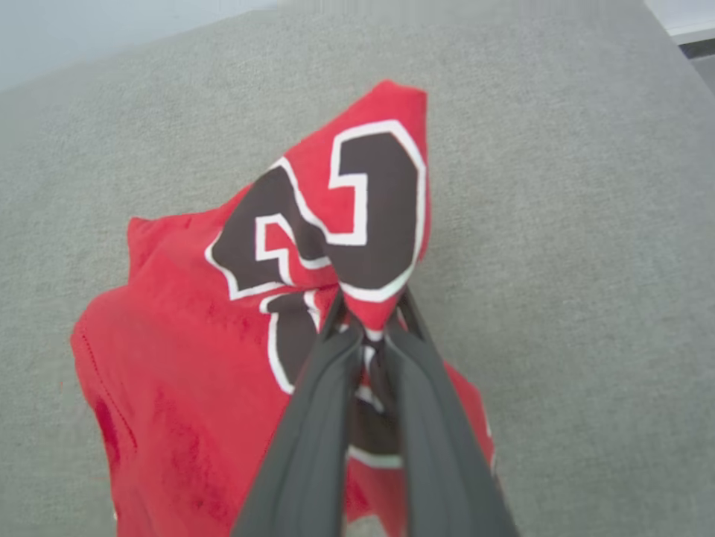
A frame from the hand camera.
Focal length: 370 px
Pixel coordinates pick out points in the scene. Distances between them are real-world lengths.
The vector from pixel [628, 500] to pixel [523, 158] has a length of 18.0 cm.
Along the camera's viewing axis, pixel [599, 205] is 19.7 cm out.
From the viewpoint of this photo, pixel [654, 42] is 23.5 cm away.
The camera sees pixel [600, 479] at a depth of 15.7 cm.
